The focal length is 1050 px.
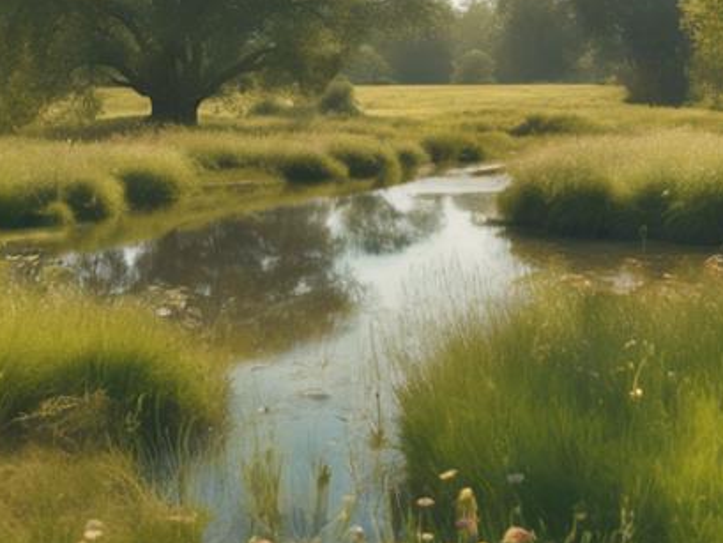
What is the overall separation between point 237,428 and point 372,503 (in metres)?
1.94

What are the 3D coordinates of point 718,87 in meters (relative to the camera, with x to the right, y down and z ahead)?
(8.46, -4.35, 24.26)

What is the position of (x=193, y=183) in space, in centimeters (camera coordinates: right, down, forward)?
(-417, -223, 2647)

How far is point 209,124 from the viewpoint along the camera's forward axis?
3979 cm

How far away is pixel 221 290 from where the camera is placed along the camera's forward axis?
1448 cm

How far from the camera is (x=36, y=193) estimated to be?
21.3 meters

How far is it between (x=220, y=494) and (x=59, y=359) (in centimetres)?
238

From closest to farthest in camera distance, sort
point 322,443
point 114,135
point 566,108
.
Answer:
point 322,443, point 114,135, point 566,108

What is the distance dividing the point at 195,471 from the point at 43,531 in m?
1.63

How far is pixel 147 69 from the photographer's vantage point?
38.6m

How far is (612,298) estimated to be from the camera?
9.87 m

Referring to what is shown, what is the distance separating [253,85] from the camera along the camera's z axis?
41.6 metres

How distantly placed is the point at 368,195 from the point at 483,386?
2008 cm

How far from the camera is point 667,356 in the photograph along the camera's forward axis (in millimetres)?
7743

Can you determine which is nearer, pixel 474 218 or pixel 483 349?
pixel 483 349

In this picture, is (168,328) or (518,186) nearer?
(168,328)

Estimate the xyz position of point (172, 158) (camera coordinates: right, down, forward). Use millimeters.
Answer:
(-4719, -2859, 26527)

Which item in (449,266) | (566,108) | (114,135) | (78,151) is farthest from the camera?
(566,108)

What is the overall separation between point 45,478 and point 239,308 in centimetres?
653

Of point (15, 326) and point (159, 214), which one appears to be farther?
point (159, 214)

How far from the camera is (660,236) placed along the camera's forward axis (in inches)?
694

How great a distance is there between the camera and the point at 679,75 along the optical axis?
62025 mm

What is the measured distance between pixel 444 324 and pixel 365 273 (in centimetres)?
655
